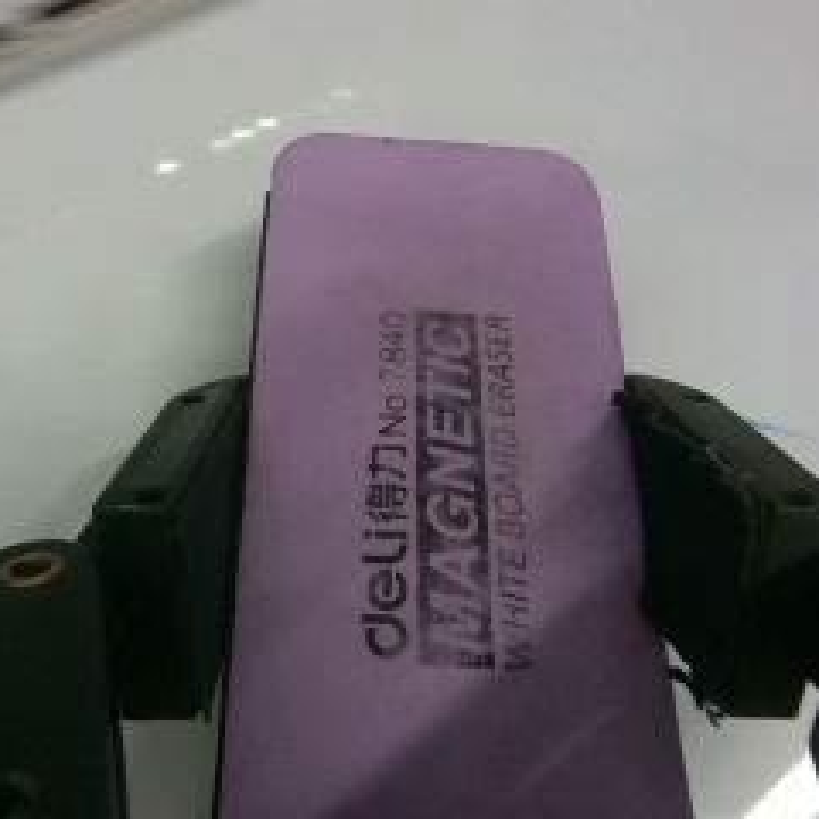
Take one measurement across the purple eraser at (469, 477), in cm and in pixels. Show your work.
Real size ≈ 4.5 cm
Endpoints: (247, 477), (633, 477)
Size in the image = 633 - 247 = 386 px
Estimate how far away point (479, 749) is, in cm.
7.4
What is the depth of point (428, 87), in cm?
16.2
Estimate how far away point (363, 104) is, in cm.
15.8
